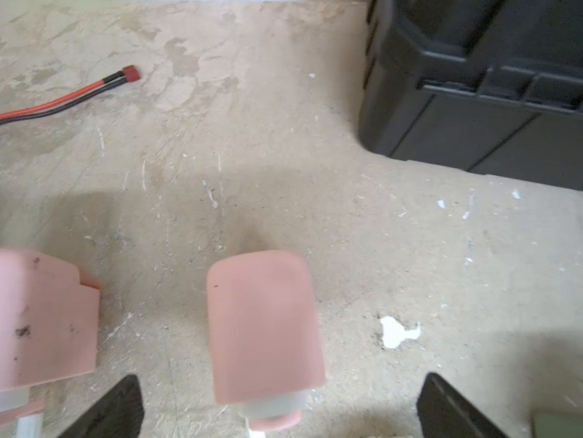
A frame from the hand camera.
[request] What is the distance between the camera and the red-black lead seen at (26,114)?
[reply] 0.248 metres
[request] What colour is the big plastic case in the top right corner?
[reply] The plastic case is black.
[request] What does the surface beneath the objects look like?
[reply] It is worn and scuffed, with blotchy patches, scratches and small white marks.
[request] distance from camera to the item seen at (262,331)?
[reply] 0.141 metres
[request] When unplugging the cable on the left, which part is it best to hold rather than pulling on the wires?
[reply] The connector at its end.
